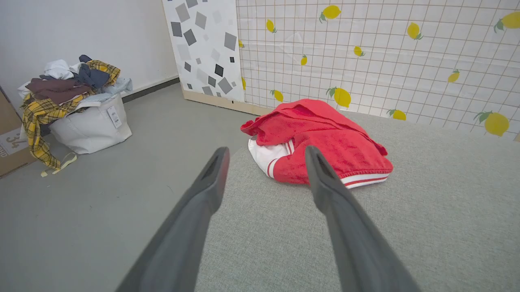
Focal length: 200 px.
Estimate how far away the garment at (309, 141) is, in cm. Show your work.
Real size ≈ 21.7 cm
Opposite edges: (256, 137), (384, 148)
Size in pixels = √((384 − 256)² + (148 − 137)²) = 128 px
Distance = focal length × real size ÷ size in pixels = 200 × 21.7 ÷ 128 = 33.9 cm
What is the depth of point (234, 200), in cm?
28.5
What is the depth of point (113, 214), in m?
0.720
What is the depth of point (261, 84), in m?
1.171
